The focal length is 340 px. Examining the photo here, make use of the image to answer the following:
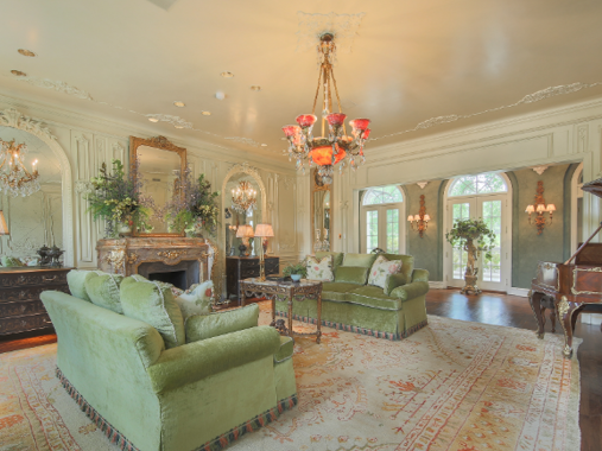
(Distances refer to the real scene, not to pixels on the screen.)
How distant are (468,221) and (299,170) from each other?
5.99 meters

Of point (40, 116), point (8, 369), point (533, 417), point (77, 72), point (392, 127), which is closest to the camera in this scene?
point (533, 417)

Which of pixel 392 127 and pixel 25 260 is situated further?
pixel 392 127

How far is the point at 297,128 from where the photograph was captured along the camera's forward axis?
128 inches

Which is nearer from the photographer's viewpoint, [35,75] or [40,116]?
[35,75]

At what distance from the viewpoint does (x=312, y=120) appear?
3.14 m

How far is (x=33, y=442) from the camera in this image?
1.83 m

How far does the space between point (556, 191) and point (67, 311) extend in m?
8.51

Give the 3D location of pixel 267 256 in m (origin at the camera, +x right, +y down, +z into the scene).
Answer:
(-0.66, 0.63, 6.56)

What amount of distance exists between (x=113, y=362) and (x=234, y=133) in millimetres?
4598

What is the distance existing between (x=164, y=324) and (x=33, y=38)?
118 inches

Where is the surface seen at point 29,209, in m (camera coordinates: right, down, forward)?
(-3.43, -0.19, 4.19)

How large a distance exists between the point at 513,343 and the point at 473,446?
7.64ft

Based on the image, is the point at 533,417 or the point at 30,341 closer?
the point at 533,417

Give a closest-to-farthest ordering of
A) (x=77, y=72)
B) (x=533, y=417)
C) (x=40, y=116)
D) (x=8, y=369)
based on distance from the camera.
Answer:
(x=533, y=417), (x=8, y=369), (x=77, y=72), (x=40, y=116)

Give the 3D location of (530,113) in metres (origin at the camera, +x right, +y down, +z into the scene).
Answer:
(3.19, -1.54, 5.12)

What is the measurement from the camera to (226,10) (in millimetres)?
2762

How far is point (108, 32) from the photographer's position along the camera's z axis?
2.98 m

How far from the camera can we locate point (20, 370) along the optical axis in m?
2.83

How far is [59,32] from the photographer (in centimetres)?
295

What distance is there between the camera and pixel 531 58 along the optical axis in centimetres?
363

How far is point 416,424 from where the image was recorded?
2103 millimetres

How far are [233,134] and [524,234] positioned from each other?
644 cm
